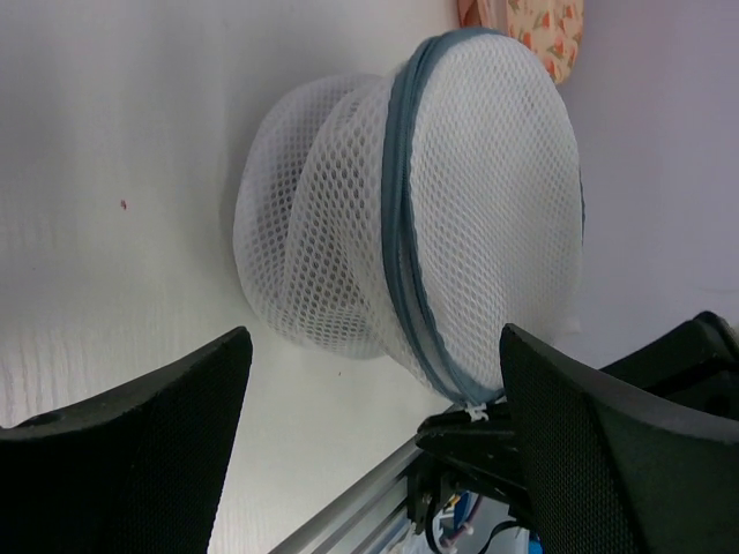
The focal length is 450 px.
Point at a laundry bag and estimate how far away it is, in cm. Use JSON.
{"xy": [409, 224], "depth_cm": 15.2}
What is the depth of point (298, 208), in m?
0.174
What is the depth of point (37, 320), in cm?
16.1
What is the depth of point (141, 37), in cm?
18.3
